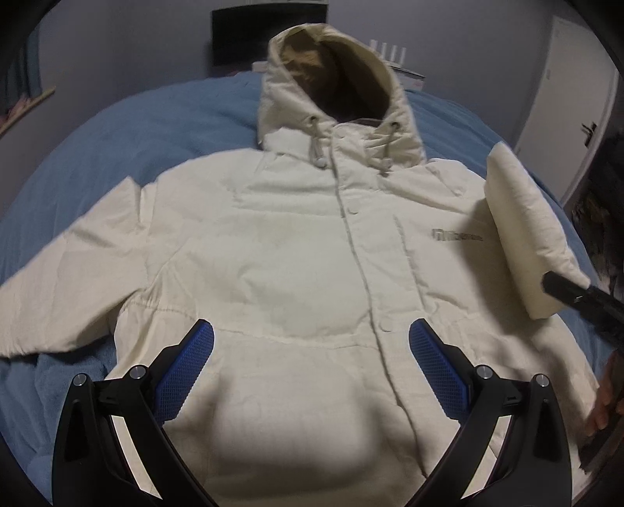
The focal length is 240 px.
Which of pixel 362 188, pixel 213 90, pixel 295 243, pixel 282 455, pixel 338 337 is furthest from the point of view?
pixel 213 90

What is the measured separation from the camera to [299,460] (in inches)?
4.78

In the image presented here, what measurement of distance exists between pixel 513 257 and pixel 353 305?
0.686ft

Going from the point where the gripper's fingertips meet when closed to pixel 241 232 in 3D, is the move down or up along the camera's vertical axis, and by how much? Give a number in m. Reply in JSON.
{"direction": "up", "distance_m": 0.061}

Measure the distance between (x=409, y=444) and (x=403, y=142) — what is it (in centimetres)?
36.6

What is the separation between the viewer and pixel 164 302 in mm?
178

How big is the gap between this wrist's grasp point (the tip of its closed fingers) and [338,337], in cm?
7.8

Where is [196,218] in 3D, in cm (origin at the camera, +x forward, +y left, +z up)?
(24.5, 12.9, 4.3)

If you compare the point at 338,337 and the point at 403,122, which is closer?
the point at 338,337

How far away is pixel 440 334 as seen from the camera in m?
0.20

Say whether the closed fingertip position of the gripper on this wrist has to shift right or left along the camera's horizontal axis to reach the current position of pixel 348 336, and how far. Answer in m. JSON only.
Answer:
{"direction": "right", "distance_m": 0.031}

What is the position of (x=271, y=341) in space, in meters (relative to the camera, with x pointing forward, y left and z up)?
(0.188, 0.034, -0.069)

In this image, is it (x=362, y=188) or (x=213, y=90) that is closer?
(x=362, y=188)

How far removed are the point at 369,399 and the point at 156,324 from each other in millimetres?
179

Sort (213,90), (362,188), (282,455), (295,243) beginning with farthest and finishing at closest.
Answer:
1. (213,90)
2. (362,188)
3. (295,243)
4. (282,455)

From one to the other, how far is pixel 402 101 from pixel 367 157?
107mm

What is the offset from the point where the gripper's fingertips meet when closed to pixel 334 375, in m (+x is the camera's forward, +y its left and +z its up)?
(0.041, -0.017, -0.058)

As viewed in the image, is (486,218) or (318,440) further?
(486,218)

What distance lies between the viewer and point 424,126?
502 millimetres

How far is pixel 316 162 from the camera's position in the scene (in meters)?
0.32

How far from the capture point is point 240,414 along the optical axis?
13.9cm

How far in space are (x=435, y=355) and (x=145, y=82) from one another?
215.3 cm

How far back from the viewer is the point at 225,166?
30.1 centimetres

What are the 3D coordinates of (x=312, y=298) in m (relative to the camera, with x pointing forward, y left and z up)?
(0.215, 0.000, -0.037)

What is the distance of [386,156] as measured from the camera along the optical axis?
1.058 feet

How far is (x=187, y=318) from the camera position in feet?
0.59

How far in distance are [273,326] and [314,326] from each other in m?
0.04
